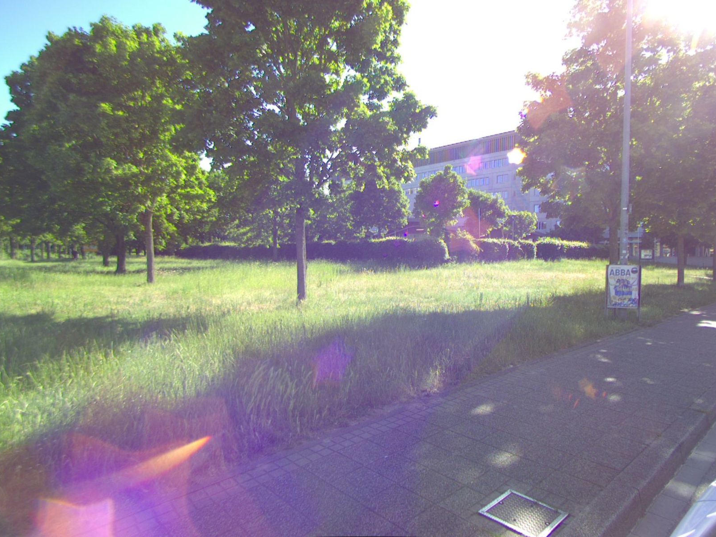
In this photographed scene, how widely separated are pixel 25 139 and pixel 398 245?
23921 millimetres

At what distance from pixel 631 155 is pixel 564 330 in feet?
15.1

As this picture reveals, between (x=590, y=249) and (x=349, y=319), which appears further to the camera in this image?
(x=590, y=249)

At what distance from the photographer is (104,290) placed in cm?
1400

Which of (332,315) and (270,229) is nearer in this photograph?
(332,315)

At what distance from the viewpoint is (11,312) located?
30.1ft

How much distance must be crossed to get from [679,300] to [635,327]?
6375 mm

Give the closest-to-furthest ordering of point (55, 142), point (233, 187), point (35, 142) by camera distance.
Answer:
1. point (233, 187)
2. point (55, 142)
3. point (35, 142)

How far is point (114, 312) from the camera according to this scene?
391 inches

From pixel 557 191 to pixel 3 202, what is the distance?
29017 mm

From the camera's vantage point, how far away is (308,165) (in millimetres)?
9606

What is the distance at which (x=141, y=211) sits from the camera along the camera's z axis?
1786cm

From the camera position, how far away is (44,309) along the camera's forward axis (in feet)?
32.6

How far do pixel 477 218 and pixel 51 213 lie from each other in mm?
31710

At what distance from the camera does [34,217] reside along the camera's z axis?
21700 mm

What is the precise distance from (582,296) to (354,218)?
2910 centimetres

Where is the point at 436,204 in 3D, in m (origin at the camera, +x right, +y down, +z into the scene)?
(6.43, -4.99, 35.71)

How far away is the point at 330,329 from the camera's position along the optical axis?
6672 millimetres

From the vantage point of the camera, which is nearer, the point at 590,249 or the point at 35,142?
the point at 35,142

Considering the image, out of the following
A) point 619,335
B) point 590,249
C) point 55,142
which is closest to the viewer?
point 619,335

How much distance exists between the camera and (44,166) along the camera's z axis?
51.7 feet

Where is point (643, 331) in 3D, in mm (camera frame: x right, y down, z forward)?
(5192, 1099, 7946)

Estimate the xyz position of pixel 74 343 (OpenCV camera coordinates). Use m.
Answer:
(-3.42, 0.88, 5.46)
